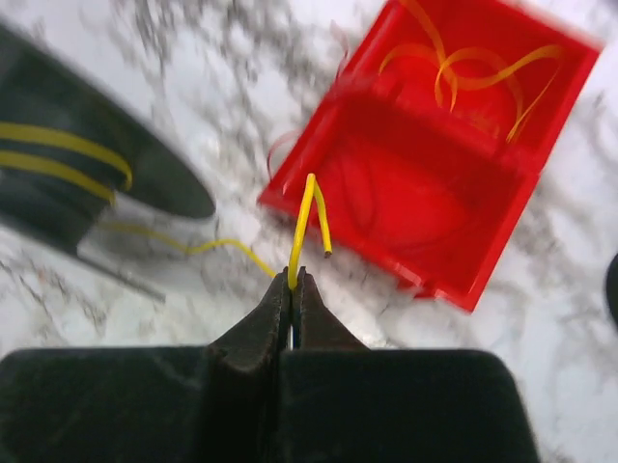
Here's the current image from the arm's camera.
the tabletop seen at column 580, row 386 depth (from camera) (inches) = 12.7
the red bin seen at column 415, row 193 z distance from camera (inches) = 13.8
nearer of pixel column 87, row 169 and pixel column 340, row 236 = pixel column 87, row 169
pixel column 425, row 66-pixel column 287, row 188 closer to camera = pixel column 287, row 188
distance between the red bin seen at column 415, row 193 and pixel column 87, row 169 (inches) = 10.3
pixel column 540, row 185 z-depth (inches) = 14.0
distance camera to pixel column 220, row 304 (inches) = 13.0
